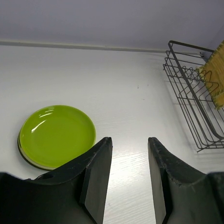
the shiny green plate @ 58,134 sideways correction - 0.17 metres left
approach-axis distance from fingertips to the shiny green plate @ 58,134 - 0.16 metres
